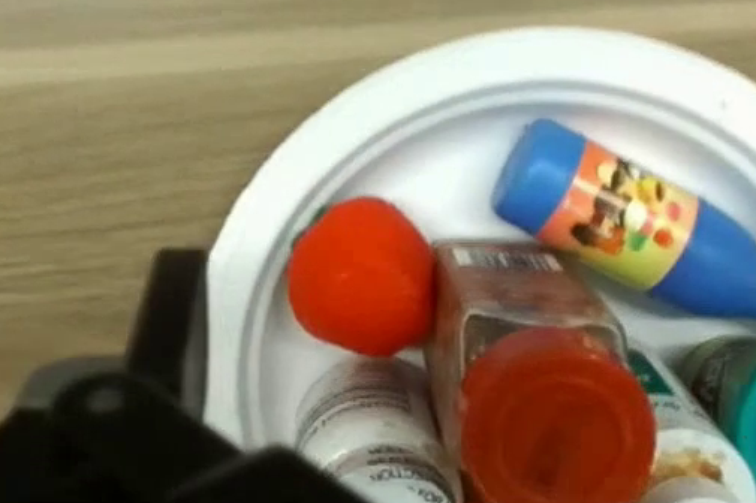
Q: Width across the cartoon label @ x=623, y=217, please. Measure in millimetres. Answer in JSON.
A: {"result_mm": 36}
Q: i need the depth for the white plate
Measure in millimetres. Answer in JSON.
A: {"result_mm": 335}
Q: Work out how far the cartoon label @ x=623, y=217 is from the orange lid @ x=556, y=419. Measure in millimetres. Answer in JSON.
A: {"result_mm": 84}
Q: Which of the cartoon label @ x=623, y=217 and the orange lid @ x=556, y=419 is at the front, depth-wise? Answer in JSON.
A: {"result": "orange lid"}
